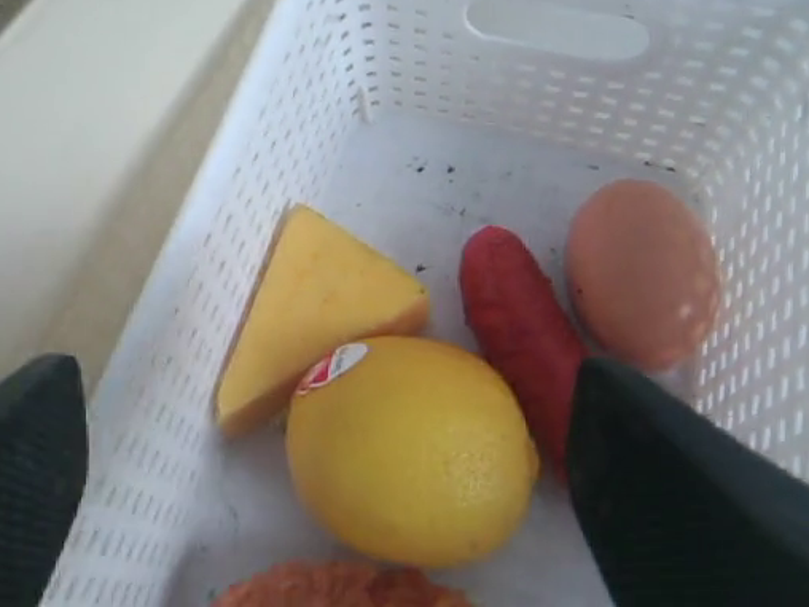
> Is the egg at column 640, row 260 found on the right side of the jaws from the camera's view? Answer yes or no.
yes
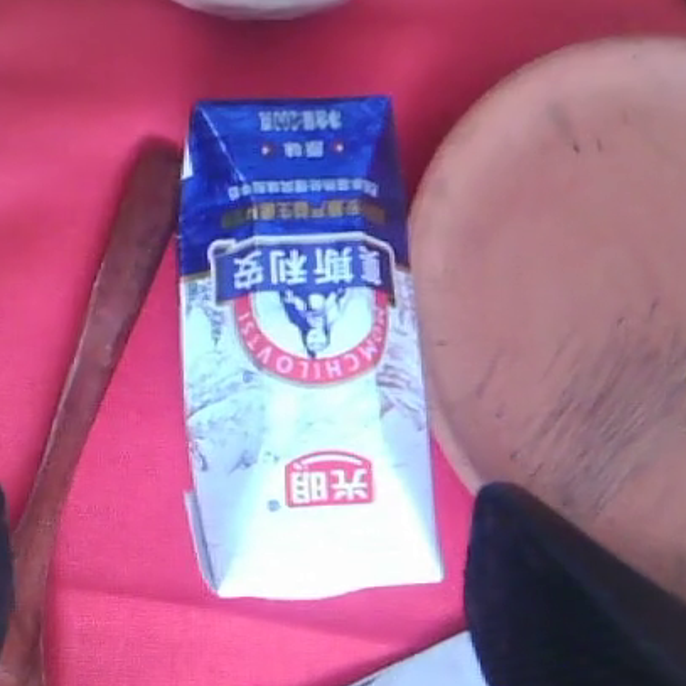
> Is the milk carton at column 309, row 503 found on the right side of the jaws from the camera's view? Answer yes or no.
yes
